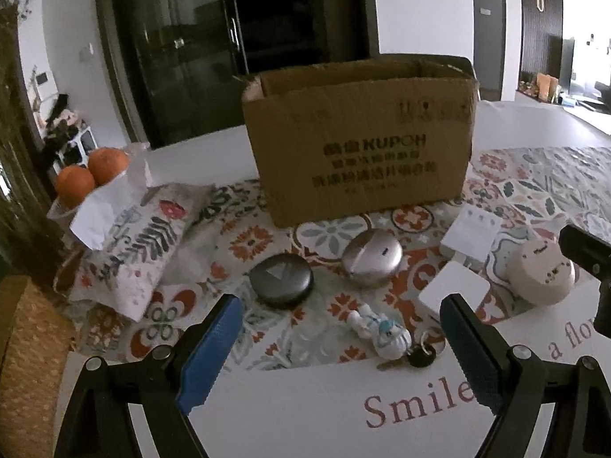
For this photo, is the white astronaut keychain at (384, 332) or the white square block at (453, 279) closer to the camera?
white astronaut keychain
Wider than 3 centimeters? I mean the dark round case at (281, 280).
Yes.
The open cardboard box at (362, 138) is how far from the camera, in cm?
24.6
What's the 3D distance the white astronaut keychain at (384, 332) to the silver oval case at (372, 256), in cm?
7.0
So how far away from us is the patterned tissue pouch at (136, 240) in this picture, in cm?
23.4
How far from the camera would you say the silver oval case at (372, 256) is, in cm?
23.0
